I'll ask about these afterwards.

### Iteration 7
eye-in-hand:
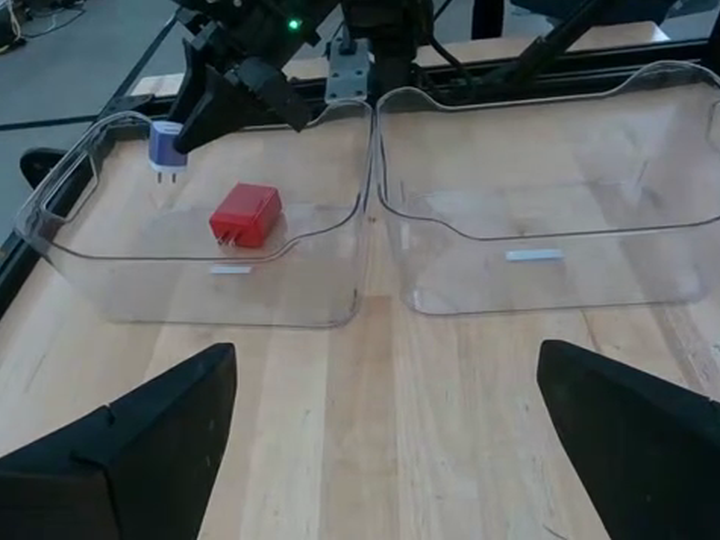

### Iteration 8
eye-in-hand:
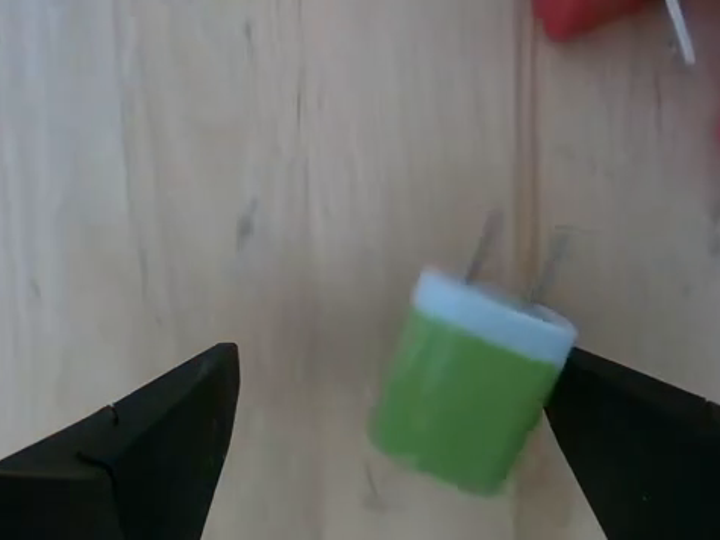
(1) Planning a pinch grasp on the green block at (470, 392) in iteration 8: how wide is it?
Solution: approx. 3 cm
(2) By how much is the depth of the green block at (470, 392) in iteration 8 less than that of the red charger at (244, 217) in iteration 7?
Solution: 35 cm
